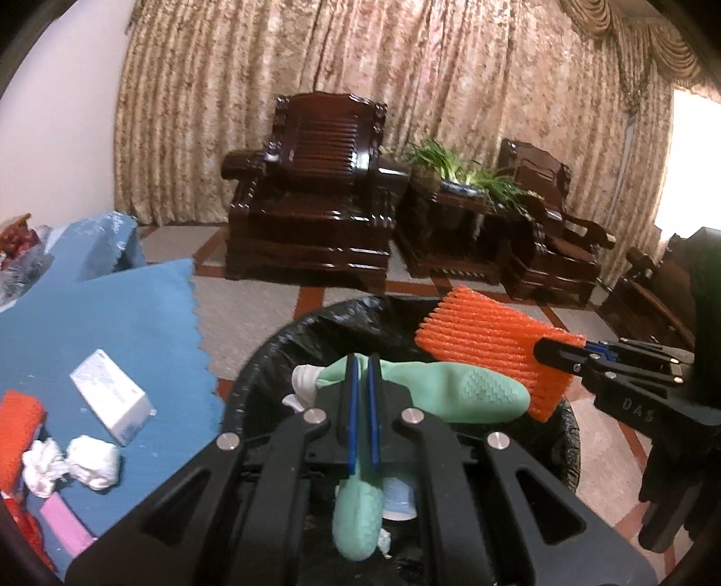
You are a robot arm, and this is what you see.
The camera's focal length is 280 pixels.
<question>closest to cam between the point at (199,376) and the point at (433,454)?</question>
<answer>It's the point at (433,454).</answer>
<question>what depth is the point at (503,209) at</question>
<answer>Approximately 1.41 m.</answer>
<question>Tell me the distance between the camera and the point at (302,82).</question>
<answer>I'd estimate 1.42 m.</answer>
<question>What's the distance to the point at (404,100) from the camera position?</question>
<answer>Depth: 1.56 m.</answer>
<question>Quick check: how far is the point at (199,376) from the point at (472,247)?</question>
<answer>My estimate is 1.89 m.</answer>
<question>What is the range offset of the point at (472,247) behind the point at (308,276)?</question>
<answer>Approximately 0.39 m.</answer>
